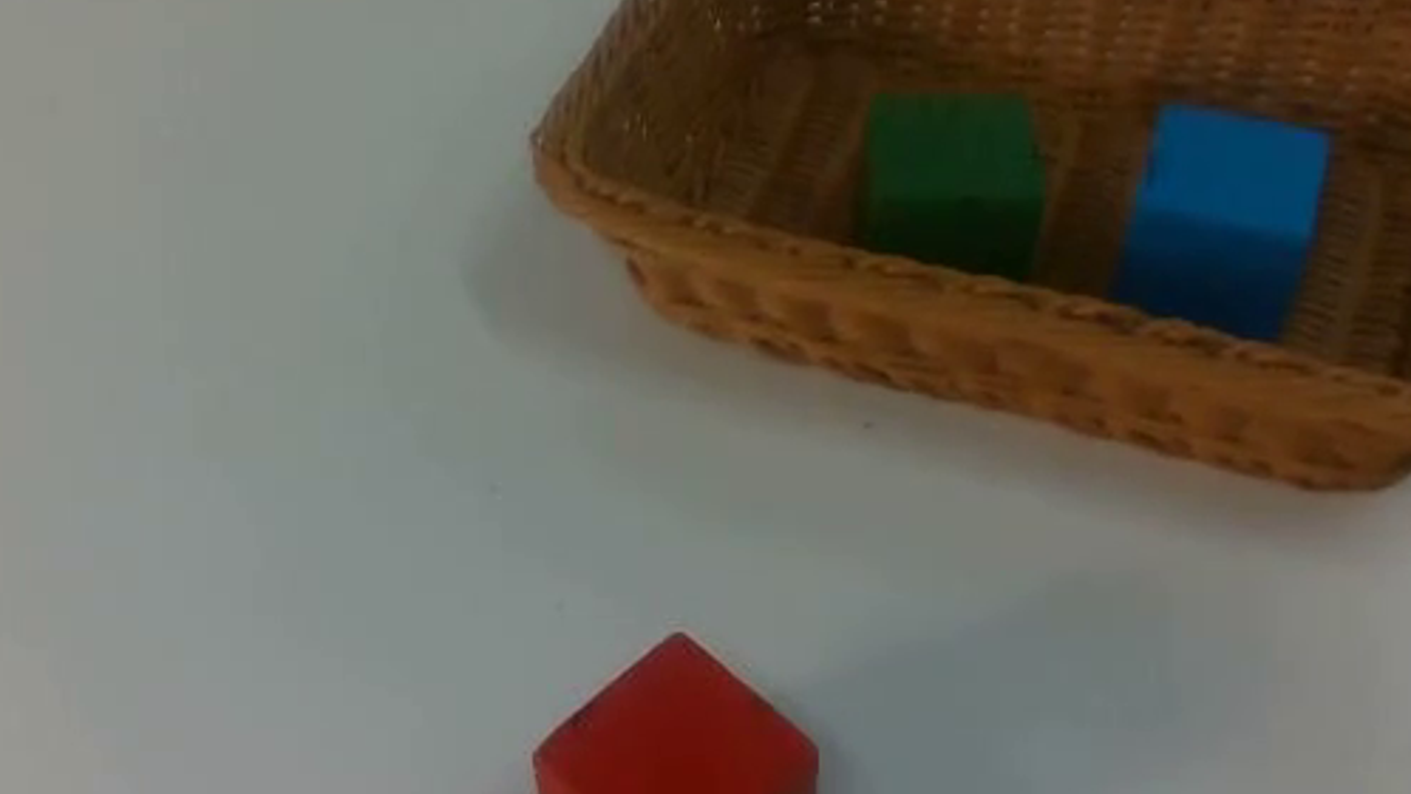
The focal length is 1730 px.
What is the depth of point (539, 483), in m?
0.527
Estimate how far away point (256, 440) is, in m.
0.545
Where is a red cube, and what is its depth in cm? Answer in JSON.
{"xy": [678, 767], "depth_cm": 40.2}
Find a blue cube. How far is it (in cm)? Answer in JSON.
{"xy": [1231, 194], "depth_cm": 50.1}
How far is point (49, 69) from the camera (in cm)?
68.1
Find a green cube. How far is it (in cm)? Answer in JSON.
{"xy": [953, 174], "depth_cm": 51.1}
